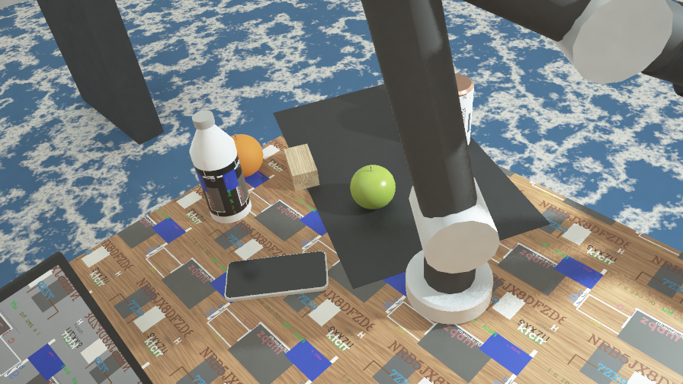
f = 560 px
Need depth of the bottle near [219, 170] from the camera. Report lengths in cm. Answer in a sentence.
The bottle near [219, 170] lies at roughly 81.7 centimeters from the camera.
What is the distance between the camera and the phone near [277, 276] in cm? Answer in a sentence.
Along the camera's viewing axis, the phone near [277, 276] is 78.5 centimeters out.
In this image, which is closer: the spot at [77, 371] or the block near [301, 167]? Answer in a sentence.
Comparing the spot at [77, 371] and the block near [301, 167], the smaller distance from the camera belongs to the spot at [77, 371].
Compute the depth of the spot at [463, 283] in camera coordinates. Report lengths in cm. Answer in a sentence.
The image puts the spot at [463, 283] at a depth of 69.1 centimeters.
